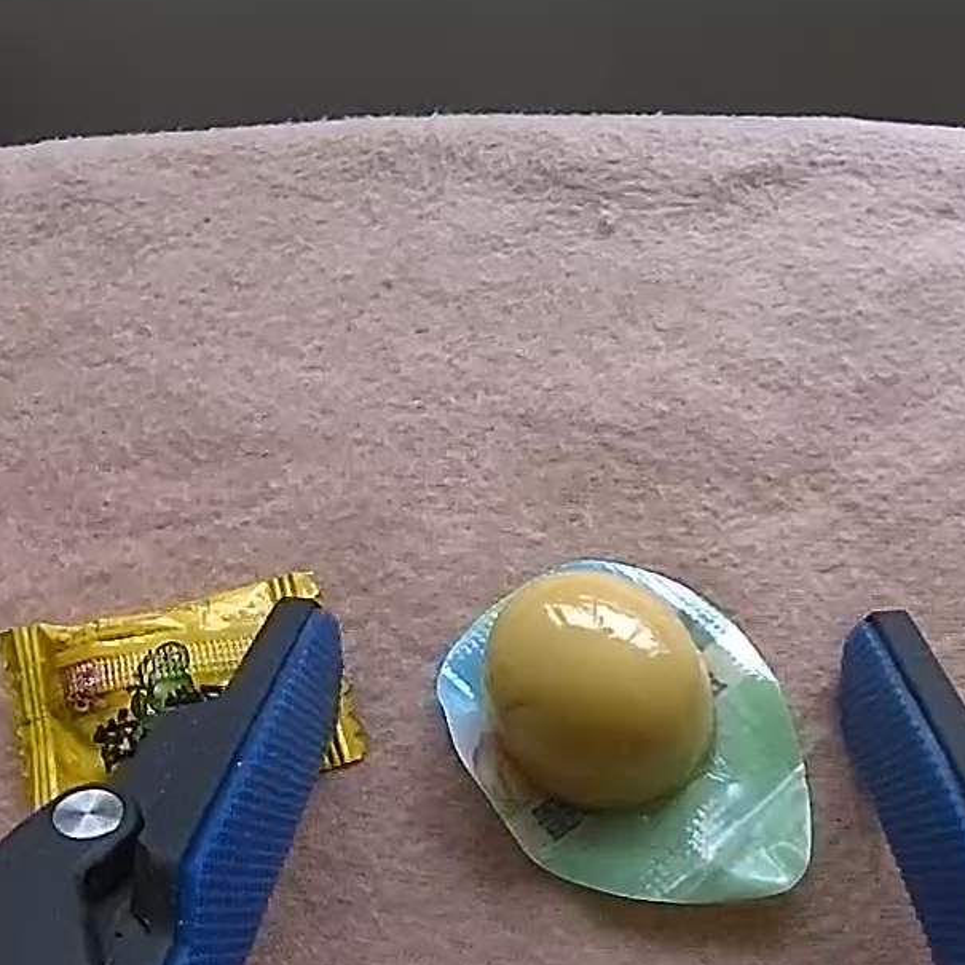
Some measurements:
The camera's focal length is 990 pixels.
> Determine the physical width of the yellow ball sweet located at column 595, row 677.
2.6 cm
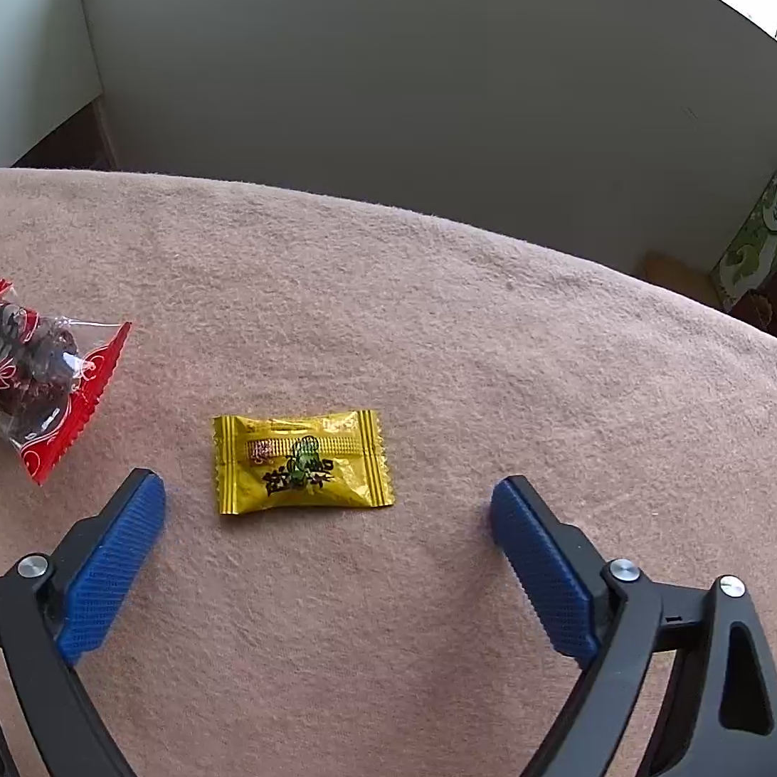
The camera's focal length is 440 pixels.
> Determine the physical width of the yellow candy located at column 331, row 457.
2.4 cm
